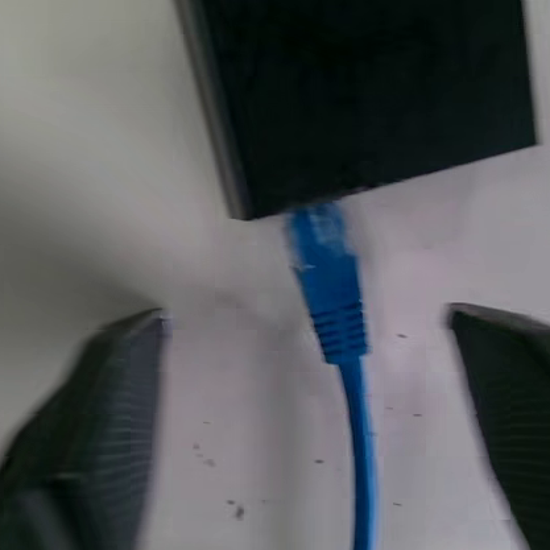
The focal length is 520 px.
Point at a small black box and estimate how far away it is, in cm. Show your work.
Pixel: (363, 86)
Edge pixels: (202, 109), (525, 28)
Span in the image = √((525 − 202)² + (109 − 28)²) = 333 px
Real span ≈ 5.2 cm
Depth = focal length × real span ÷ span in the image = 520 × 5.2 ÷ 333 = 8.1 cm
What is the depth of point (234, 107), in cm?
8.0
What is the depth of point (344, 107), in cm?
7.8
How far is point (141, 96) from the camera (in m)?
0.088
